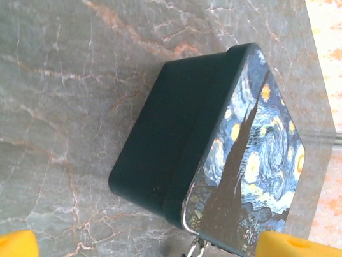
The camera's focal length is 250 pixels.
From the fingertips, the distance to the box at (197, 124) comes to 8.2 cm.
